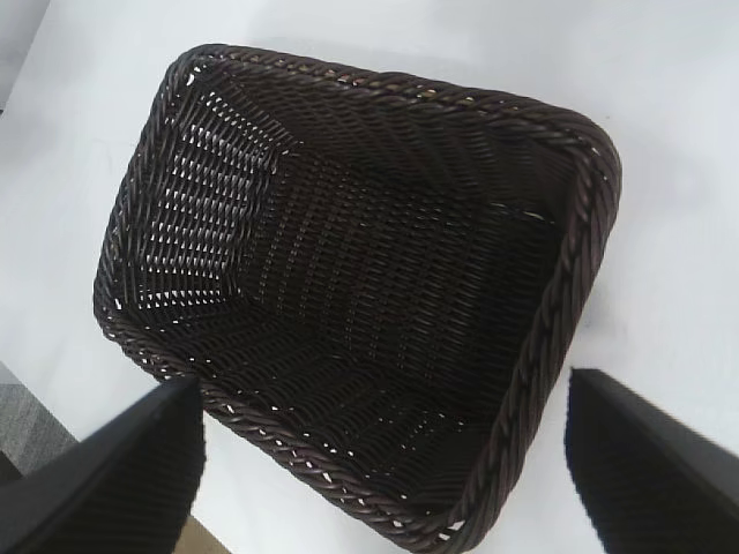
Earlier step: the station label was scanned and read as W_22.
What distance is there between the basket located at column 543, row 346 and point column 579, row 354? Answer in inches.
4.4 inches
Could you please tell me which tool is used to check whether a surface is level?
A spirit level.
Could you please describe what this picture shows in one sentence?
An empty, dark brown woven basket with a braided rim sits on a white surface, with dark gripper fingers at the lower corners of the view.
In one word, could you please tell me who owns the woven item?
Unknown
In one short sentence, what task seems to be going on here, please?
The gripper seems to be positioned over the basket, perhaps to place something in it or move it.
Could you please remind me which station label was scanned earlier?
It was W_22.
